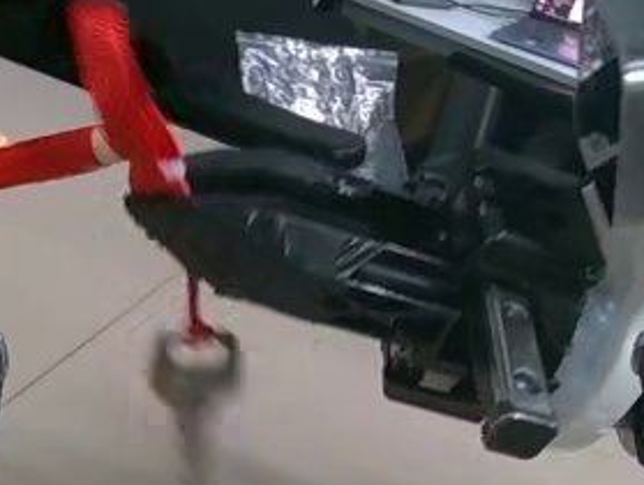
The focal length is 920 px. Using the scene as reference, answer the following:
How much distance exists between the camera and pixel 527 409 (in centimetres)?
18.5

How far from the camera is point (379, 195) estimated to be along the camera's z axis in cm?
22.8

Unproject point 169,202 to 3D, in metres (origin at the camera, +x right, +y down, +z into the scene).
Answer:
(-0.034, -0.009, 0.204)

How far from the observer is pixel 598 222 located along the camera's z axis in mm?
210

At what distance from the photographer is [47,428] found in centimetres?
39.1

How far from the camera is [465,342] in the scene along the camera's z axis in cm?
21.6

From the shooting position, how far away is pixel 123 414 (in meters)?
0.411

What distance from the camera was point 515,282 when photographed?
0.211m

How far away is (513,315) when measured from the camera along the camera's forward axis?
0.207 m

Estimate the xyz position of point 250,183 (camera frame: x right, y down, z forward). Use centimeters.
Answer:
(-1.7, -1.4, 21.4)

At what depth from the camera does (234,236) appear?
8.08 inches

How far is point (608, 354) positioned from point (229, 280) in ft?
0.285

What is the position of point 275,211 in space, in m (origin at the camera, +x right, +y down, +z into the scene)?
(-0.011, -0.007, 0.209)
